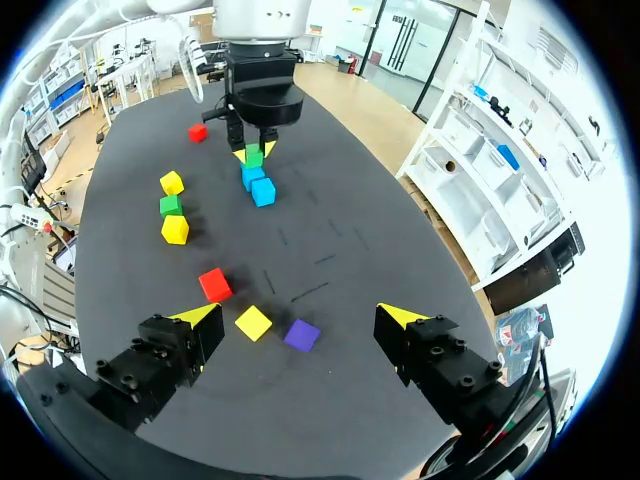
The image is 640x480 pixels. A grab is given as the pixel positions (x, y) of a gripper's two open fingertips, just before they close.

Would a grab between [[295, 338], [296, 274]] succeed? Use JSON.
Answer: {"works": false, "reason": "finger_hits_object"}

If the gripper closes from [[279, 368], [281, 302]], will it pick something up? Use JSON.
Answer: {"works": false, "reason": "slips"}

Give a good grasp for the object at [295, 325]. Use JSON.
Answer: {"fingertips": [[280, 325], [317, 347]]}

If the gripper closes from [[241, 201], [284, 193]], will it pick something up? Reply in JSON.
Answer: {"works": true}

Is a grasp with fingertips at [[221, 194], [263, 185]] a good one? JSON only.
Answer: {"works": false, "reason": "finger_hits_object"}

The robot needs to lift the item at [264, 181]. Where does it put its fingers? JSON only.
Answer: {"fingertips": [[247, 200], [278, 192]]}

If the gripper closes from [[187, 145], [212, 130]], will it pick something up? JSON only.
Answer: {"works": true}

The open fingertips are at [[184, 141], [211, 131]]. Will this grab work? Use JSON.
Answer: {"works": true}

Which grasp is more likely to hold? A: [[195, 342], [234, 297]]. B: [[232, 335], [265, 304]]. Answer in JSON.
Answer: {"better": "B", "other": "misses"}

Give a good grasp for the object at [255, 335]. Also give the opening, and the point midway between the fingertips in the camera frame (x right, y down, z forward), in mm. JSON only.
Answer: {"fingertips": [[239, 310], [271, 340]], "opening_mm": 53, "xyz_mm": [-62, 110, 231]}

